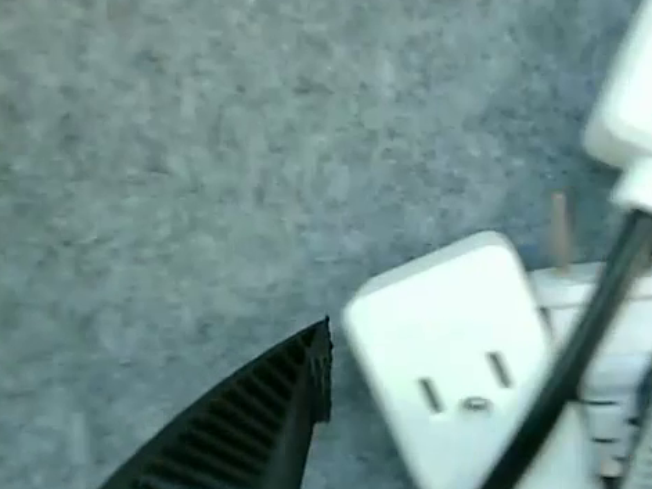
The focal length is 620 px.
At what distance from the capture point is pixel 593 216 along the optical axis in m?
0.098

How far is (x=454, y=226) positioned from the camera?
4.12 inches

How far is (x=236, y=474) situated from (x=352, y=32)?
0.238 ft

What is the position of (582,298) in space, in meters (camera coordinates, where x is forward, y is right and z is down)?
(0.093, 0.039, 0.008)

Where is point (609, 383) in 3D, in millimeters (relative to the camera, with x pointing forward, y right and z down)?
(99, 46, 22)

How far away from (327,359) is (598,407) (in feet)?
0.151

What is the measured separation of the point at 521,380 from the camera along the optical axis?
0.302ft

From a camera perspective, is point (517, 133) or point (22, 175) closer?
point (517, 133)

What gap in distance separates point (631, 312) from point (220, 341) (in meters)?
0.072

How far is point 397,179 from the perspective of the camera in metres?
0.106

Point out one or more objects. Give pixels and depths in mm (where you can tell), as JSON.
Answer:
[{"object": "white outlet socket", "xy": [467, 387], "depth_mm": 94}, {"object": "white two-prong plug", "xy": [634, 334], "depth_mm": 97}, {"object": "black cord", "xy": [571, 381]}]

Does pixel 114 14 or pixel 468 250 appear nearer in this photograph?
pixel 468 250

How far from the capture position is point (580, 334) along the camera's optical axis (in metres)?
0.089

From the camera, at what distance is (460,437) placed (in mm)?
95

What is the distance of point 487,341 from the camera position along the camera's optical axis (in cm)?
9.2

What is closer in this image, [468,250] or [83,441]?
[468,250]

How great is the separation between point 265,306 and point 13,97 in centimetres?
6.4

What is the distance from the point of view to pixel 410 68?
0.104 metres
